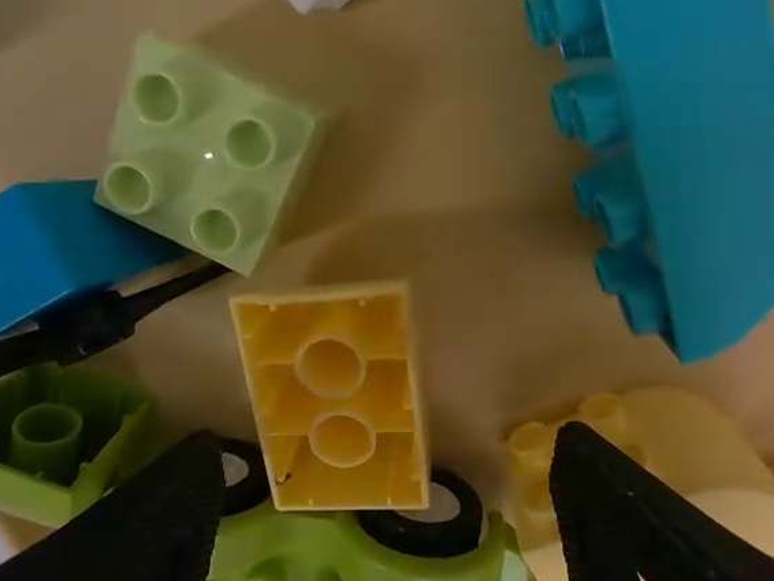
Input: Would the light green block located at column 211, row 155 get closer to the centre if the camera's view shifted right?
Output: no
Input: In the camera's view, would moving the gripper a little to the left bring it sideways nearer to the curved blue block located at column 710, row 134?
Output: no
